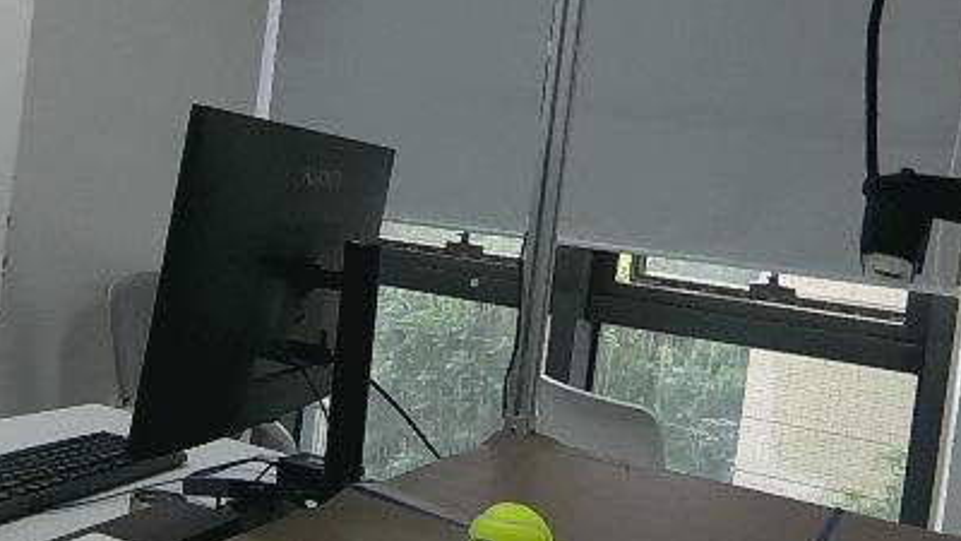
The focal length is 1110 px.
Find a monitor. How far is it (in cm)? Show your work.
Position in the image: (272, 200)
Endpoints: (248, 425), (294, 126)
Size in the image = sqrt((294 - 248)**2 + (425 - 126)**2) = 303 px
Actual size ~ 30.9 cm
Distance from the camera = focal length * actual size / size in the image = 1110 * 30.9 / 303 = 113.2 cm
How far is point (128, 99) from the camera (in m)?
2.51
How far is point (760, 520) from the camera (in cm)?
114.2
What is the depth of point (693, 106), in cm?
250.2
